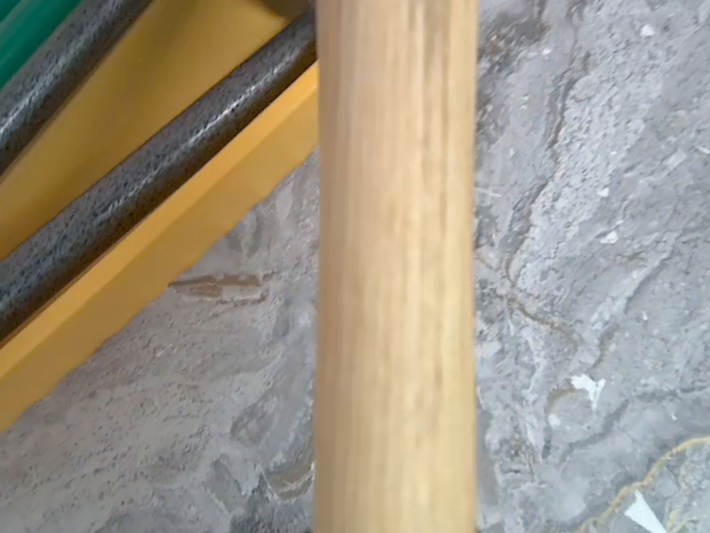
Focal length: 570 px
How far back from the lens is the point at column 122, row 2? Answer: 266 mm
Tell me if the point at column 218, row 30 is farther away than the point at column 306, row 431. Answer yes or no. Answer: yes
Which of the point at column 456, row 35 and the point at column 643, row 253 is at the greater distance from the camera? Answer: the point at column 643, row 253
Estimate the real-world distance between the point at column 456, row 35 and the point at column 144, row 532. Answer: 259 mm
